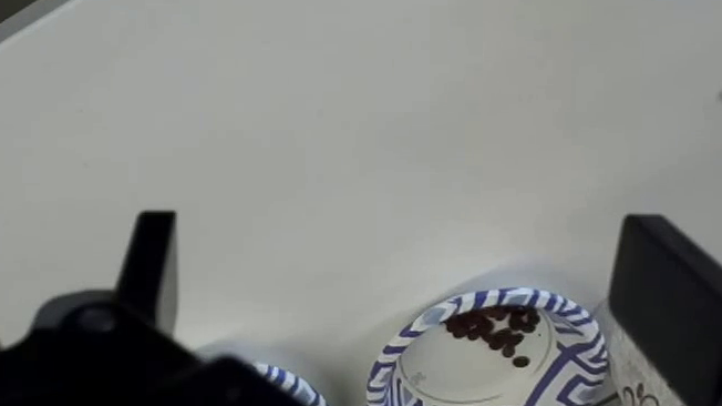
Range to the point at (245, 348)?
52.1 cm
Range to the point at (350, 154)?
45.7 cm
Range to the point at (32, 226)?
44.3 cm
Range to the point at (115, 53)?
39.9 cm
